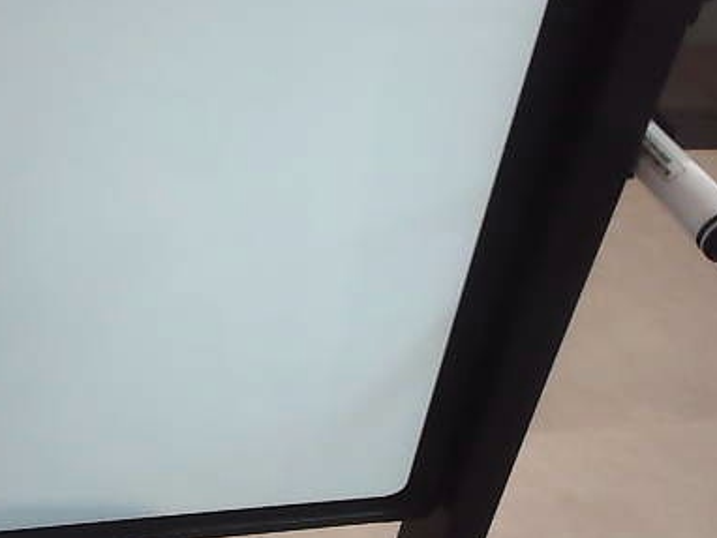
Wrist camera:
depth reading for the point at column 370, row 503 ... 0.372m
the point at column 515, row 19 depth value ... 0.250m
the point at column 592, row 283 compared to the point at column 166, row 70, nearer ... The point at column 166, row 70
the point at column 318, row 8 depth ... 0.232m
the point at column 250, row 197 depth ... 0.262m
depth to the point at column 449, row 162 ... 0.274m
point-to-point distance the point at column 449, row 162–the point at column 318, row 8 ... 0.069m
